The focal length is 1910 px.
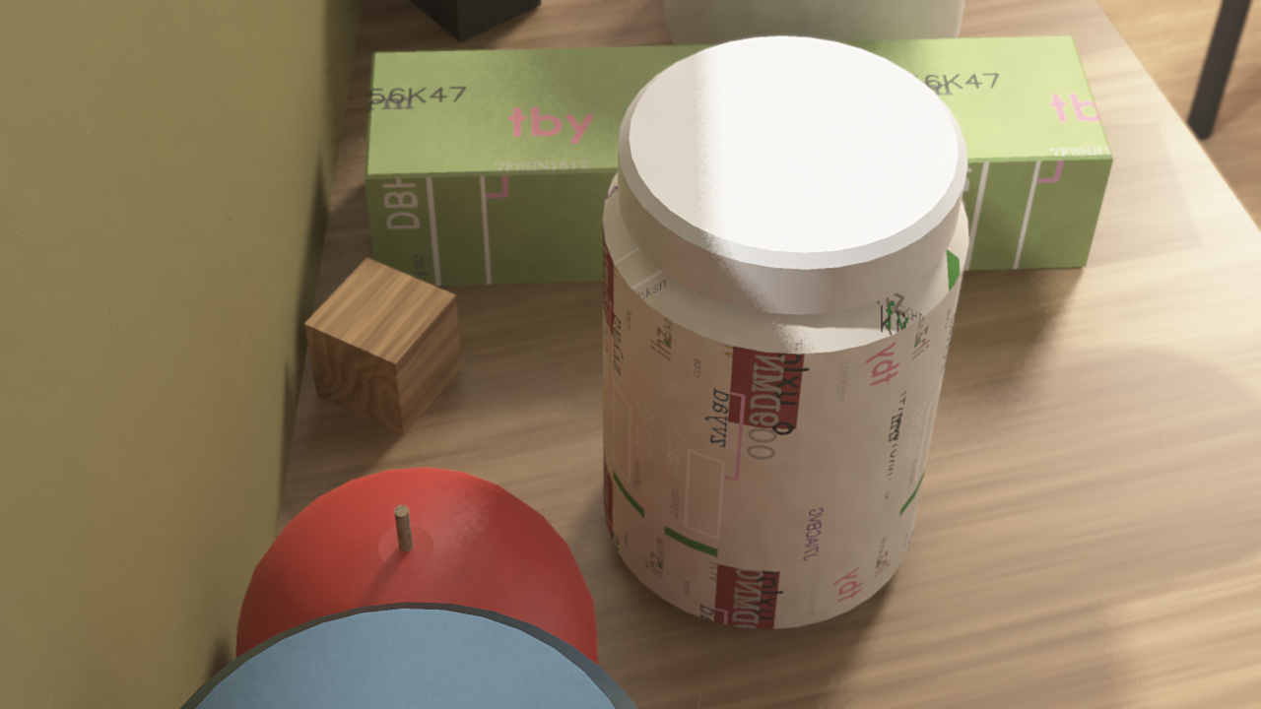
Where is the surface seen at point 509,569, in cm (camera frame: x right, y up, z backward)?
(-2.1, -3.8, -33.9)

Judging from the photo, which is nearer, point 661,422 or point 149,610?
point 149,610

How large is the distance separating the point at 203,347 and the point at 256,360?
0.164ft

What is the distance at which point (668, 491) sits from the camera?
0.372 metres

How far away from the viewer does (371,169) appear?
44.2 cm

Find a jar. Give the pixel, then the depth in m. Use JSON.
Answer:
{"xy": [776, 325], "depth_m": 0.332}

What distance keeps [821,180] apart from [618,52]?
0.151 meters

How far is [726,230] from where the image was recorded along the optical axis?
32.4 cm

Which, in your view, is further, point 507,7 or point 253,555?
point 507,7

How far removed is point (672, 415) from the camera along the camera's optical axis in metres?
0.355

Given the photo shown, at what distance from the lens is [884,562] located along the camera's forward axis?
394 mm

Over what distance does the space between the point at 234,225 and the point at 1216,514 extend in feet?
0.728

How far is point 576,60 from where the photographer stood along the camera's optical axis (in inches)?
18.52

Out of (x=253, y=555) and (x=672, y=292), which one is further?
(x=253, y=555)

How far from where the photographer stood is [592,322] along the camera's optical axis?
46.1 cm

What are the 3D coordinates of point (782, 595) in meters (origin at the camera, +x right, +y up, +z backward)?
(0.031, -0.049, -0.385)

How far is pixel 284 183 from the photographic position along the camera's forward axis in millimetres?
422
